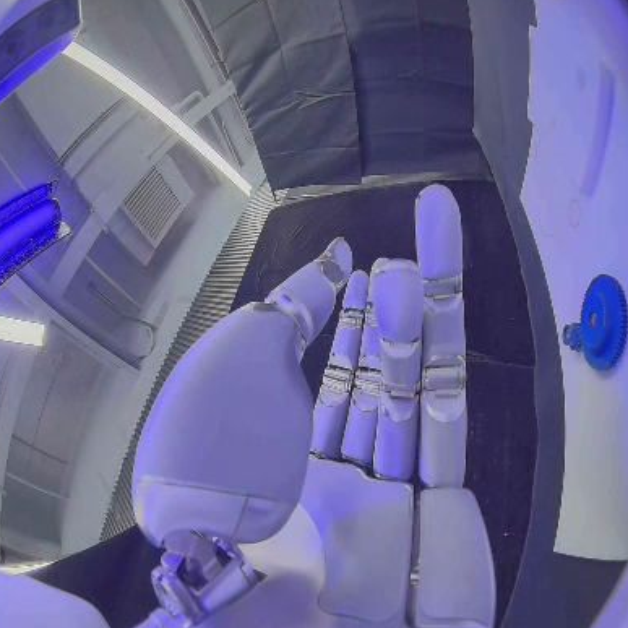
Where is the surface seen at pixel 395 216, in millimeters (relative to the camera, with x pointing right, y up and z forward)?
(390, 375, 986)

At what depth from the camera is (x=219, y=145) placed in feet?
6.463

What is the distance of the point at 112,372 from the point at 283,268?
1394mm

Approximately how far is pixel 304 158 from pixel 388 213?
0.552m

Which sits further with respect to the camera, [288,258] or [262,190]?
[262,190]

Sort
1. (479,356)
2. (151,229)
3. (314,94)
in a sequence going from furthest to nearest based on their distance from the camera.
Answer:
(151,229), (314,94), (479,356)

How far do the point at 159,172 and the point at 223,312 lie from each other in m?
1.198

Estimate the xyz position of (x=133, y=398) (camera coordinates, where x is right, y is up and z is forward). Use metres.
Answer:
(-1.113, -0.408, 1.033)

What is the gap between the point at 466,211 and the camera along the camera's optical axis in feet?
2.863

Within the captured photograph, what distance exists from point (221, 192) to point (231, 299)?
1270mm

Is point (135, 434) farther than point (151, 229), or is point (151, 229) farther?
point (151, 229)

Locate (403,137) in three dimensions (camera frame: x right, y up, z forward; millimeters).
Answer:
(463, 725, 952)

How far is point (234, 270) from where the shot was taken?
3.999ft

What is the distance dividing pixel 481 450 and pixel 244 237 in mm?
1476

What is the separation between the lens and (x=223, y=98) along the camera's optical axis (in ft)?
6.006

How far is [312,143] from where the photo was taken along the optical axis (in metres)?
1.090

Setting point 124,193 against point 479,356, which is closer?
point 479,356

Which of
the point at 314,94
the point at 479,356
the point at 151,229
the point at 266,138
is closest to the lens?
the point at 479,356

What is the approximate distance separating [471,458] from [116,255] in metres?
2.181

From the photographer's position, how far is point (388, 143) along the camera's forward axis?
1000 mm

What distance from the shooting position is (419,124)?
2.889 ft

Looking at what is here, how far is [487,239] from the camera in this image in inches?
30.61

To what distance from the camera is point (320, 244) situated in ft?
3.491
